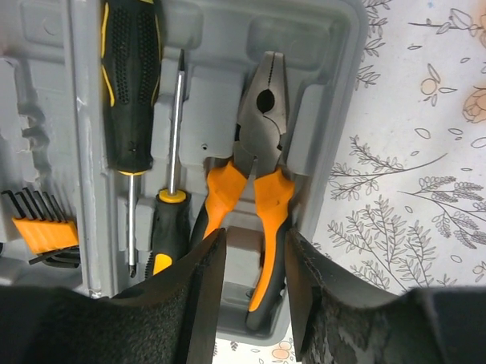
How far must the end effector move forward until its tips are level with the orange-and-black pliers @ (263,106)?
Approx. 1.9 in
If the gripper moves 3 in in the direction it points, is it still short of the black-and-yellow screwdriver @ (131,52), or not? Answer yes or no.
No
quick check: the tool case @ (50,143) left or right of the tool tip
Left
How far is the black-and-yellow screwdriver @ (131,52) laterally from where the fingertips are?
2.2 in left
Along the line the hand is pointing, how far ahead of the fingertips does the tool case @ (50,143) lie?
Approx. 2.3 in
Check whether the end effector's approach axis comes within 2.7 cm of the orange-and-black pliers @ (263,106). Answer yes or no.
No
